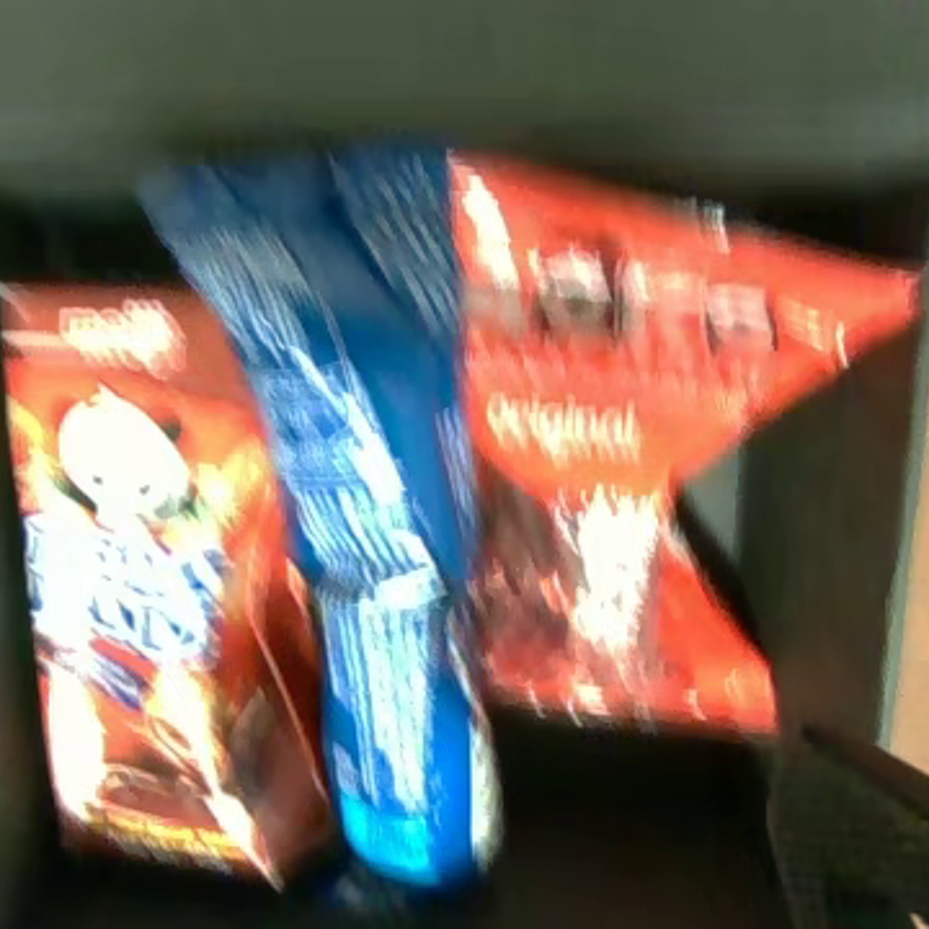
Operator: Dragging the blue packet @ (308, 236) to the left in the image: toward the centre or away from the centre?
Robot: Away from the centre
Operator: Which side edge, right or left, would the blue packet @ (308, 236) leave the frame through if it took the shortest horizontal path out?
Robot: Left
